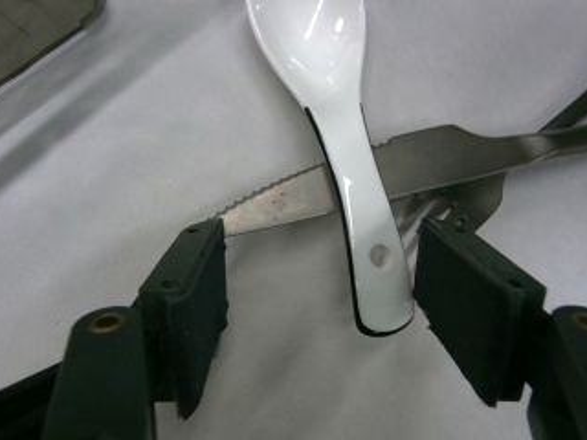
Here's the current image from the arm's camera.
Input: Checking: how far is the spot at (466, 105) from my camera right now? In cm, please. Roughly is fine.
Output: 16
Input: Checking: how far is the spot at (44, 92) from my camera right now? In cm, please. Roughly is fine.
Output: 12
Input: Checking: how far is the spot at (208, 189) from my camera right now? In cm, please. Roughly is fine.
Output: 13
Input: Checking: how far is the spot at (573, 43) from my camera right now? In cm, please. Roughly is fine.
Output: 18
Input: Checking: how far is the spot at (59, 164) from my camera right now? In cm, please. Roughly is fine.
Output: 12
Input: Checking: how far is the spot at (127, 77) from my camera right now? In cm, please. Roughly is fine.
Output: 13
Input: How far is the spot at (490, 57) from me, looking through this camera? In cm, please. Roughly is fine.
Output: 17
